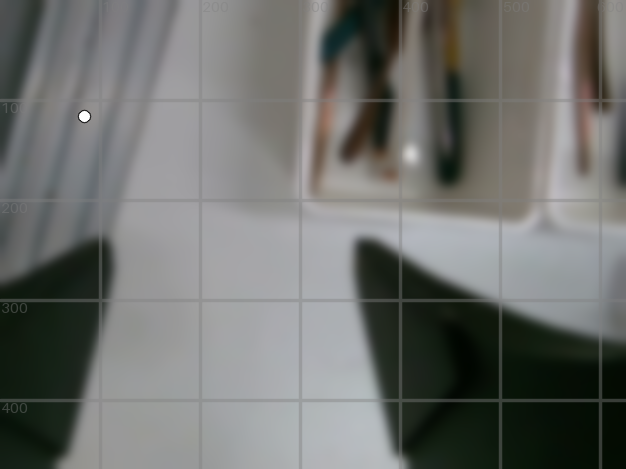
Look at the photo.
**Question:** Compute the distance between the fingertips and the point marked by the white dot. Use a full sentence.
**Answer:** The distance separating the point marked by the white dot from the fingertips is 27.2 cm.

